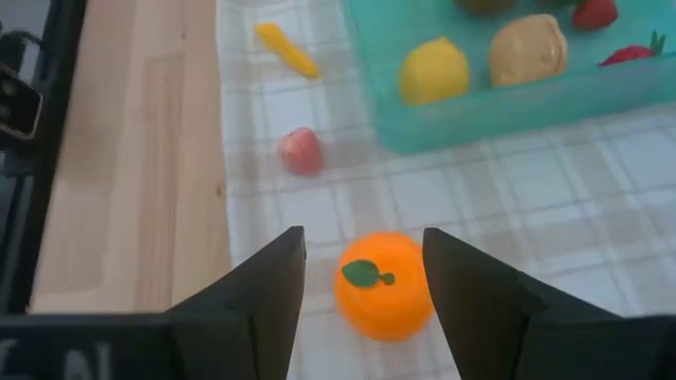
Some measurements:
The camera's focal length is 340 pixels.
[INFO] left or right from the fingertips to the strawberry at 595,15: Right
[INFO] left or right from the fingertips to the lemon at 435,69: Right
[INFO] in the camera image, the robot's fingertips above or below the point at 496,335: Above
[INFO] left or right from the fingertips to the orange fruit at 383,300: Right
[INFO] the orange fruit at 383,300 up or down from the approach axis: Down
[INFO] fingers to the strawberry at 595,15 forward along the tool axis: 6.6 inches
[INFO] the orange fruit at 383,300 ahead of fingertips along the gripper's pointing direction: 1.2 inches
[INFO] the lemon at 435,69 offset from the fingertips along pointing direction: 4.5 inches
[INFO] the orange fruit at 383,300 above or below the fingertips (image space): Below
